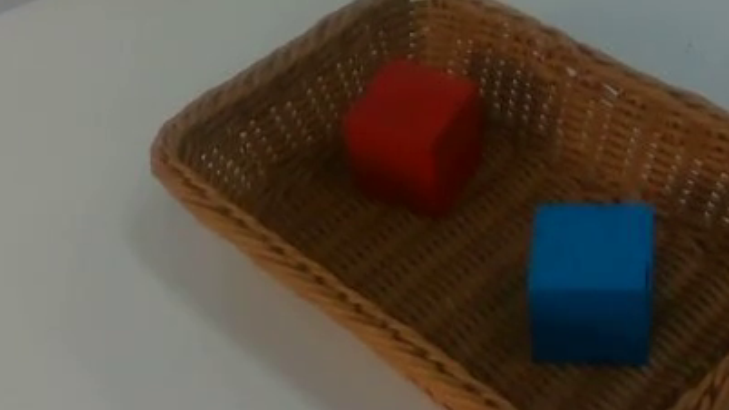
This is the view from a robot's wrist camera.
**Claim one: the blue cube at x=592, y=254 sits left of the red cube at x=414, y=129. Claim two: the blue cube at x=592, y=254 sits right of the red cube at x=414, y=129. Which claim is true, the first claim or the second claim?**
The second claim

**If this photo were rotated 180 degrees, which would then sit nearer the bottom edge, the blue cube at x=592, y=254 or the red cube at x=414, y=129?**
The red cube

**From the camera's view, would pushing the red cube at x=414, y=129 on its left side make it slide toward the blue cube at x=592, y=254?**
Yes

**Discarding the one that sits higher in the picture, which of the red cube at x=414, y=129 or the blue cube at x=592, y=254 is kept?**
The blue cube

